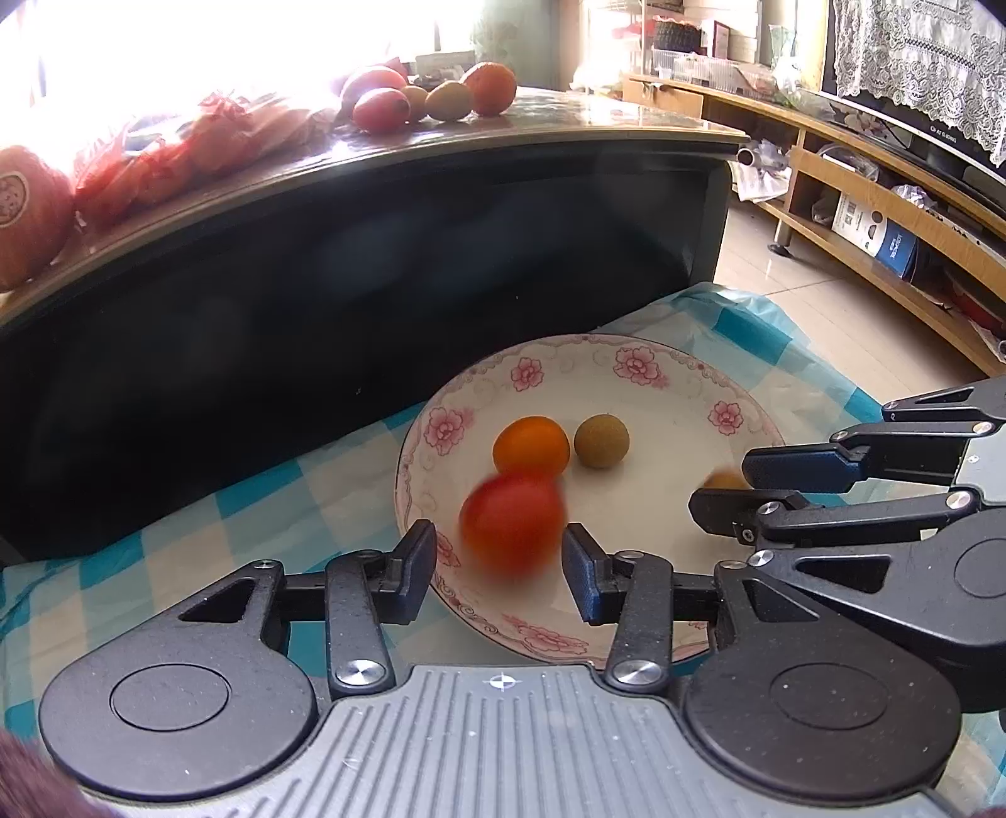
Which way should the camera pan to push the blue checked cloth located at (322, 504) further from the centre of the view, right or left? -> right
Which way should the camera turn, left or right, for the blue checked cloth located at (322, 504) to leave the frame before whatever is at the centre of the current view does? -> right
